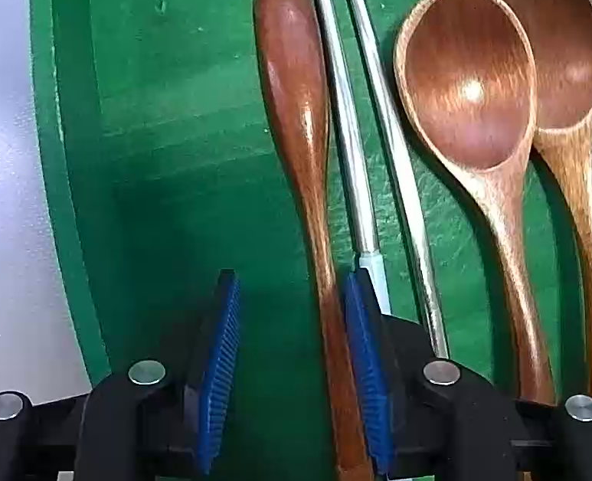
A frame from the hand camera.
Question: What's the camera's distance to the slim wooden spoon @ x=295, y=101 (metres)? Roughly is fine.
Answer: 0.12 metres

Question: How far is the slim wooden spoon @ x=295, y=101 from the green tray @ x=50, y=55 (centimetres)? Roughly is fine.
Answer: 7 centimetres

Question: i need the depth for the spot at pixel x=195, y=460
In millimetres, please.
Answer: 71 millimetres

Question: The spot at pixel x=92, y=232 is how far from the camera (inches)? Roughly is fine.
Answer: 4 inches

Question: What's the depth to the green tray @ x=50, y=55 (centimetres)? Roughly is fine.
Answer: 10 centimetres

